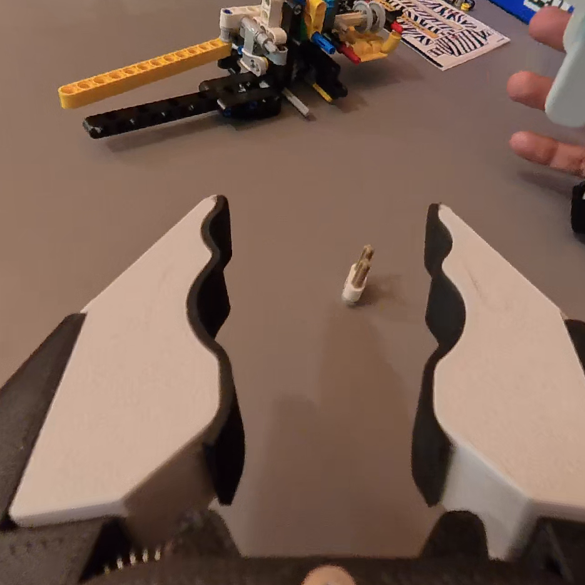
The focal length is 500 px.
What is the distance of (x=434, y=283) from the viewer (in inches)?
4.22

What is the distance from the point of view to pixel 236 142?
266mm

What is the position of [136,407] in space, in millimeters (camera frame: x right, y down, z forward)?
(-22, 16, 78)

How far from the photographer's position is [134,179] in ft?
0.784

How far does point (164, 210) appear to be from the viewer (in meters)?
0.231

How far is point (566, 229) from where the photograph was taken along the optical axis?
0.274 meters

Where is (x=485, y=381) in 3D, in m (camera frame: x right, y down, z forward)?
(0.031, 0.013, 0.078)

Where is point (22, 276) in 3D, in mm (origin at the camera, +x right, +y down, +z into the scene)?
(-99, -8, 200)

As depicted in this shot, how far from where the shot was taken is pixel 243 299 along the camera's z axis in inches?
8.32

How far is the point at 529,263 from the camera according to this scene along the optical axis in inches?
9.96

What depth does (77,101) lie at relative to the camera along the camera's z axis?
23.0cm

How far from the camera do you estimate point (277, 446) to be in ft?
0.588
